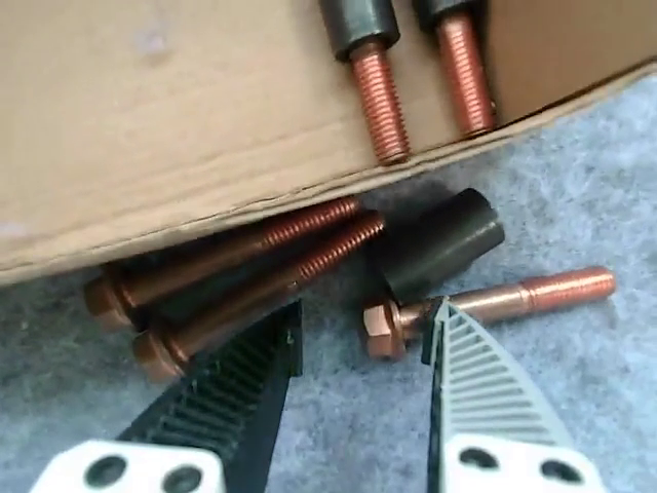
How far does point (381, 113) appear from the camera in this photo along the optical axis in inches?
4.47

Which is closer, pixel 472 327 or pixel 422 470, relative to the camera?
pixel 472 327

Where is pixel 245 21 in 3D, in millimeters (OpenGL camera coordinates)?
(-21, 58, -121)

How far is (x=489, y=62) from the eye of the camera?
110 millimetres

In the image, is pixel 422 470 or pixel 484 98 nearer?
pixel 484 98

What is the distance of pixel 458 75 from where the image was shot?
4.43 inches

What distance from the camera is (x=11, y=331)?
0.127 metres

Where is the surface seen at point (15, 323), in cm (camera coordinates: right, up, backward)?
(-8.5, -2.1, -12.6)

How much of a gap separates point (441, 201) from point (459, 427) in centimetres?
6.3

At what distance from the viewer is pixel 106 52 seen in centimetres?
12.1

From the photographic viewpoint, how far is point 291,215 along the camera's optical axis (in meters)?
0.120

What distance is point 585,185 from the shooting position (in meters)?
0.128

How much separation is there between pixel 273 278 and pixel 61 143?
67 millimetres

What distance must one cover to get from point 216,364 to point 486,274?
7.6 cm

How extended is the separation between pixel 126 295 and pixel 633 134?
0.462ft

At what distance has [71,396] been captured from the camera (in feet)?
0.421
